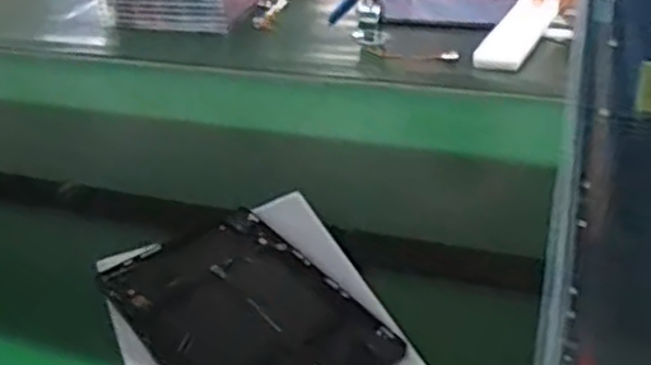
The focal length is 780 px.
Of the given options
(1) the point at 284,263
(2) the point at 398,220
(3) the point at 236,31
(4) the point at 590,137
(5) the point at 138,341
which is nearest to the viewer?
(4) the point at 590,137

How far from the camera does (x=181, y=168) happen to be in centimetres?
99.4

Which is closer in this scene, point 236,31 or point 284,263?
point 284,263

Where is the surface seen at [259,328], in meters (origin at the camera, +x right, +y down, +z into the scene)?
(-0.053, 0.114, 0.622)

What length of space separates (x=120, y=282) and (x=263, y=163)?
29.9 centimetres

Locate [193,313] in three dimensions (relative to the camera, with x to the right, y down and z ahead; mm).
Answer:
(-109, 106, 642)

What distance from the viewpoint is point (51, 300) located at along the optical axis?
122.3 centimetres

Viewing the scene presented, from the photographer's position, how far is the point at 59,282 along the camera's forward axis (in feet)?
3.963

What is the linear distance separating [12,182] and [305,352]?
45.2 centimetres

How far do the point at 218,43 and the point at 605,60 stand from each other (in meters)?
1.049

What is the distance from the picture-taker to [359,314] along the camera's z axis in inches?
24.51

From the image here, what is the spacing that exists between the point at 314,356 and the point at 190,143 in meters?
0.456

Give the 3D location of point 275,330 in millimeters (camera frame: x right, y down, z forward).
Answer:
(-40, 115, 621)

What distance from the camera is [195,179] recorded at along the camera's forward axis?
0.992m

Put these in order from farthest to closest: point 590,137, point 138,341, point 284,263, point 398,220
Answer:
1. point 398,220
2. point 284,263
3. point 138,341
4. point 590,137

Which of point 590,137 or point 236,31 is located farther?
point 236,31

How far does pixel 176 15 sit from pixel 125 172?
0.293 m

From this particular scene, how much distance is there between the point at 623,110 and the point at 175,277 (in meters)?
0.526

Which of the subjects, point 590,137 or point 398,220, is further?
point 398,220

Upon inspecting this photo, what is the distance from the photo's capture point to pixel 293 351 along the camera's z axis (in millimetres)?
599

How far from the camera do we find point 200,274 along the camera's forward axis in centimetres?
67.8

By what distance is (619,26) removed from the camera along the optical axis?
0.640ft

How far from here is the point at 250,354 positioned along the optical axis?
60.2 cm
